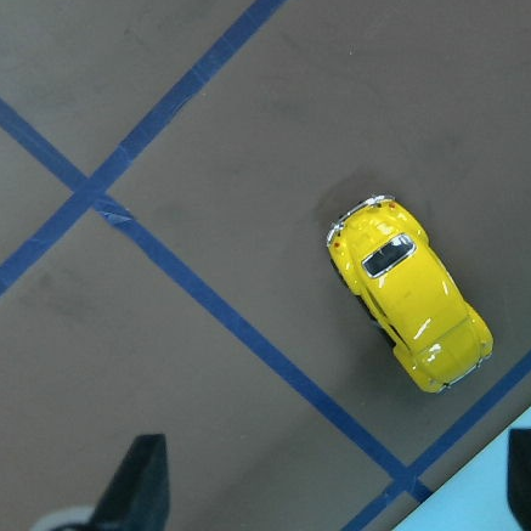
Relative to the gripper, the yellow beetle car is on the right.
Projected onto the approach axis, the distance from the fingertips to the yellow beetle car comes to 112 millimeters.
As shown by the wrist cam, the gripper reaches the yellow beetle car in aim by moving up.
